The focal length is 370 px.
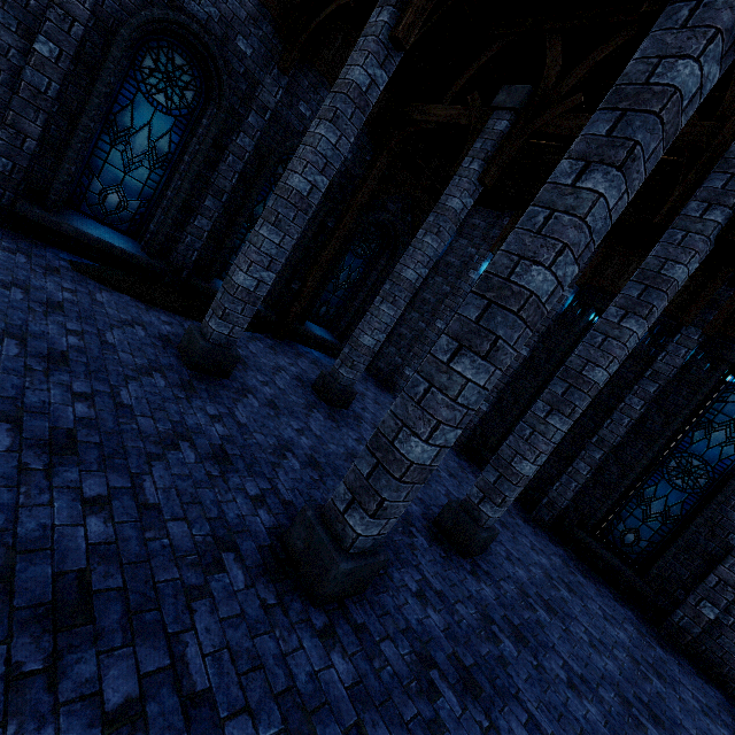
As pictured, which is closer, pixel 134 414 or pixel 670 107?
pixel 670 107

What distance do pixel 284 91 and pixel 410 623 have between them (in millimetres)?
9682

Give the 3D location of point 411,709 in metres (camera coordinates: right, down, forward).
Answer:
(0.34, 2.66, 2.87)

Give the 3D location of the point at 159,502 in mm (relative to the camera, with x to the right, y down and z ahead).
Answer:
(-1821, 1179, 3211)

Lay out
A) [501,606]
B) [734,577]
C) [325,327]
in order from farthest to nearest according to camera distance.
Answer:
[325,327], [734,577], [501,606]

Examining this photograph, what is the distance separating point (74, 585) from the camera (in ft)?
7.53

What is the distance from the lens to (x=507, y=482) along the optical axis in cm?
538

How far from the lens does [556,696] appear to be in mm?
3959

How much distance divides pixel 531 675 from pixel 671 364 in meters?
7.51

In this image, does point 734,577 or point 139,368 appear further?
point 734,577

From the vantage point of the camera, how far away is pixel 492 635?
13.9 feet

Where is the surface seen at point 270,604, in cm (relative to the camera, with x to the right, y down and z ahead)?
(-78, 191, 296)

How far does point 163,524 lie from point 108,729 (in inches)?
54.1

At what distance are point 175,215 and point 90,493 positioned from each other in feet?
21.5

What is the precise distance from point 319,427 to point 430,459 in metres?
3.80

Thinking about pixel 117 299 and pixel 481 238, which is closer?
pixel 117 299

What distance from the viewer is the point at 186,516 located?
3.25 meters

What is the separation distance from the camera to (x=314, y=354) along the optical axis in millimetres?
11500

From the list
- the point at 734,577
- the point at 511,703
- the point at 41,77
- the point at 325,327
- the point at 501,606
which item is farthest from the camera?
the point at 325,327

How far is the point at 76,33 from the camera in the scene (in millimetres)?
5777

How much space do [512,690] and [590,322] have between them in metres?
9.05

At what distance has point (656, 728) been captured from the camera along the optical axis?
14.7 ft

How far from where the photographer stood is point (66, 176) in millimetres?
6402
